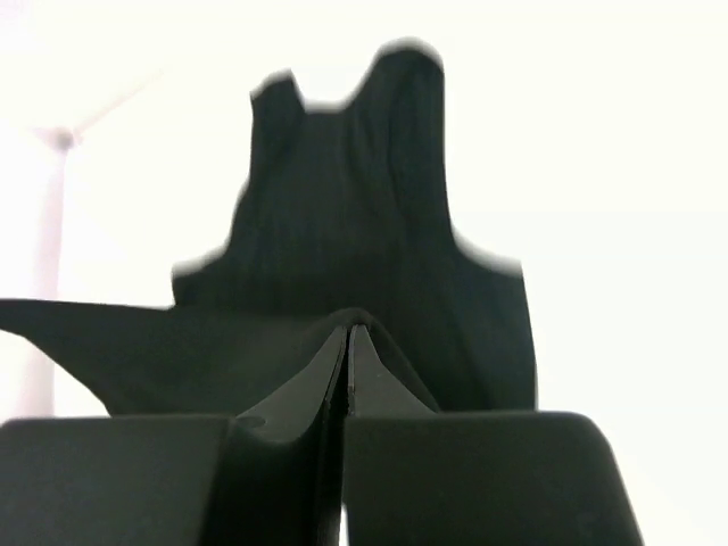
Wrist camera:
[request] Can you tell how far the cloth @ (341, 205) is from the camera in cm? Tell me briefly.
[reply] That's 41.9 cm.
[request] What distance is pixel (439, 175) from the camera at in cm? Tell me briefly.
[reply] I'd say 36.8 cm.
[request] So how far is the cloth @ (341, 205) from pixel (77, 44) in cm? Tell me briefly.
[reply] It comes to 42.5 cm.
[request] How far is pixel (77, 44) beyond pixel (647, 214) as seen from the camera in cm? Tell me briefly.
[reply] Roughly 26.6 cm farther from the camera.
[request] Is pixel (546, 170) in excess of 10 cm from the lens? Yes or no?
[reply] Yes
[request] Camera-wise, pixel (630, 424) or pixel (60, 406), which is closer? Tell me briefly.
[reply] Pretty sure it's pixel (630, 424).
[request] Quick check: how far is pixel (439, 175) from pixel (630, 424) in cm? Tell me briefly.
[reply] Around 22.4 cm.
